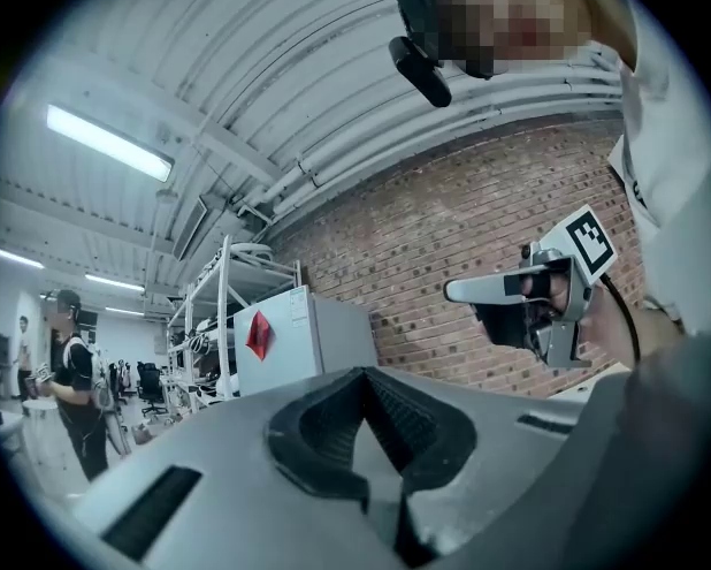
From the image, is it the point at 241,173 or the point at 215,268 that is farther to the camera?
the point at 241,173

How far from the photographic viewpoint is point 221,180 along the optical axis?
132.1 cm

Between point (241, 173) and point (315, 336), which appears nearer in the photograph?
point (315, 336)

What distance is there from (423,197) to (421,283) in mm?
603

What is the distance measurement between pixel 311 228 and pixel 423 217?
3.242 feet

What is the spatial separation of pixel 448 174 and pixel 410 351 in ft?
3.972

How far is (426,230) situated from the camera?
3.352 feet

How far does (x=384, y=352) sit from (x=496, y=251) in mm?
883

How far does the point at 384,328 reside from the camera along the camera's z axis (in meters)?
1.045

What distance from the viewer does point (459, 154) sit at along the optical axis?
975 millimetres

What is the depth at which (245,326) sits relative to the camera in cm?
70.3

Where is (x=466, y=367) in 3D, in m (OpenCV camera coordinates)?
(0.591, 0.446, 0.783)

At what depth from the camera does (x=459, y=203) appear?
0.941 m

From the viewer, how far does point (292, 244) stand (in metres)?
1.619

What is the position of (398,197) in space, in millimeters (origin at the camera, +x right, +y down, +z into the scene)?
(312, -636, 1158)

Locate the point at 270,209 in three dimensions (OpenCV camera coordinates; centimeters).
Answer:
(-85.2, -76.2, 156.7)

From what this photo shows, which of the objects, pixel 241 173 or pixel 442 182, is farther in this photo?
pixel 241 173

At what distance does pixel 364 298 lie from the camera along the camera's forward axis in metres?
1.149

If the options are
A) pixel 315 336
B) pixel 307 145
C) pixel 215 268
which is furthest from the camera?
pixel 307 145

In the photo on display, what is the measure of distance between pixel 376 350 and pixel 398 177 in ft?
4.135

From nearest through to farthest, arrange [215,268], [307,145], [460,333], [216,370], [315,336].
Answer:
[315,336], [460,333], [215,268], [216,370], [307,145]

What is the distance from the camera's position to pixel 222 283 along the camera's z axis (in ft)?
2.674

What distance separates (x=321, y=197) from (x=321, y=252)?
0.566 metres
